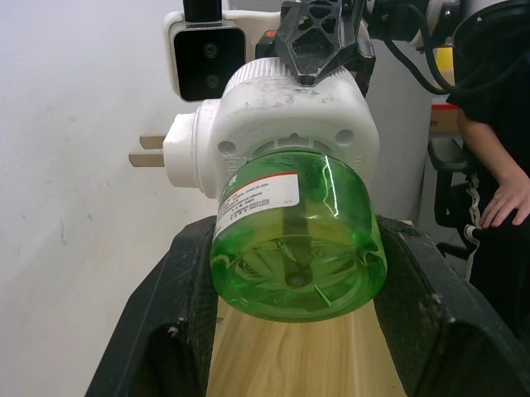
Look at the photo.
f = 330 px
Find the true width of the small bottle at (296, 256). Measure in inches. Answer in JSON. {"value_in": 1.5}
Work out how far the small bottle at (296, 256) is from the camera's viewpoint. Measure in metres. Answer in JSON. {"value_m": 0.071}
